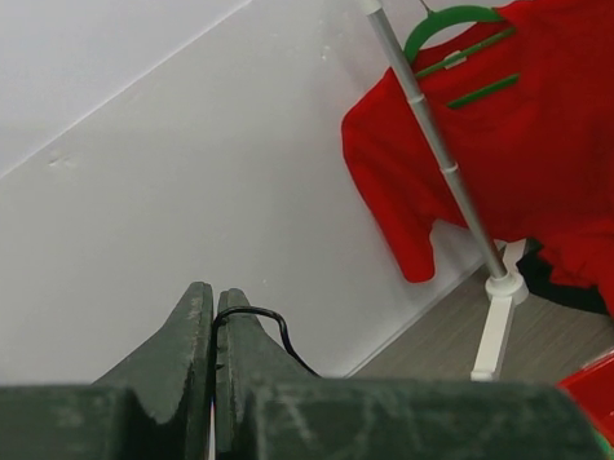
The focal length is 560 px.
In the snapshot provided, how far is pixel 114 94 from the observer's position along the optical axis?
686mm

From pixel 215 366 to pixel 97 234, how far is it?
0.679 m

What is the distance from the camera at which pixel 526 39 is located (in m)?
0.675

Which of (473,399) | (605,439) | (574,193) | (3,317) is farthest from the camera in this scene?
(574,193)

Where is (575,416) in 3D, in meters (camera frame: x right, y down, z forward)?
(0.016, 0.011, 0.037)

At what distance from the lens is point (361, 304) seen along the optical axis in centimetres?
95.1

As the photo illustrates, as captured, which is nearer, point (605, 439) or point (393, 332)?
point (605, 439)

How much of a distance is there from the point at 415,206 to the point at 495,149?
15.9cm

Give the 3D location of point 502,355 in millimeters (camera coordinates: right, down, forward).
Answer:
(271, 179, 841)

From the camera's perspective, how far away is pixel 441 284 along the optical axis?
1.006 meters

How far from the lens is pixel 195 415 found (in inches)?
2.96

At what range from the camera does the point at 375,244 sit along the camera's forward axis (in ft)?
3.065

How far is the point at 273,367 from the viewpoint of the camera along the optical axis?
0.290 feet

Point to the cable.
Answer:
(283, 328)

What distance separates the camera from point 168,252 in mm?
770

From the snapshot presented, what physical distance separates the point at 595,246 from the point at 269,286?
467mm

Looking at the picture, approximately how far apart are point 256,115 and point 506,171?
1.147ft

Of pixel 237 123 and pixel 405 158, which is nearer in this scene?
pixel 237 123
